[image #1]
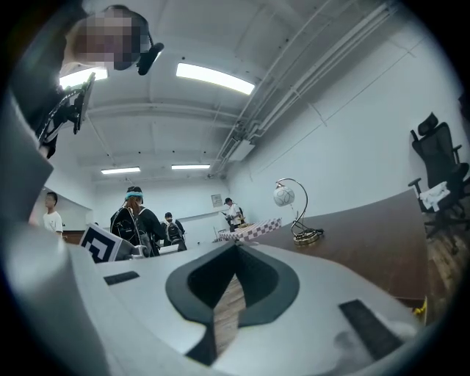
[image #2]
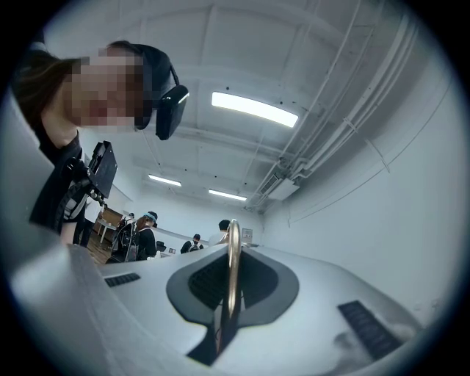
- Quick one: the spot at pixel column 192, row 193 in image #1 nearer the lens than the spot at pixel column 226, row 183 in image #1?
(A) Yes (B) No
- A
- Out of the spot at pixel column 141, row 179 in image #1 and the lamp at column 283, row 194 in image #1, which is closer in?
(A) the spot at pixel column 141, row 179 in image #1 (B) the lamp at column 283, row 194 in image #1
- B
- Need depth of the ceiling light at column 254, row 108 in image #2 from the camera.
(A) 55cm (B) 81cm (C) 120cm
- C
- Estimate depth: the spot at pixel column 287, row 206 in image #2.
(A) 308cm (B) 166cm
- A
